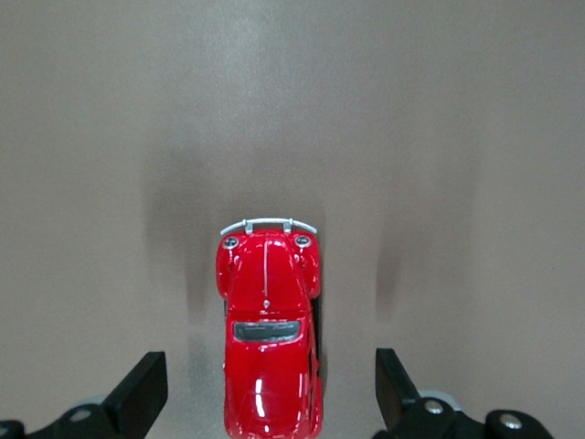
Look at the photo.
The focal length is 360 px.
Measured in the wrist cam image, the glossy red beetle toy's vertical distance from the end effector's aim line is 45 mm up.
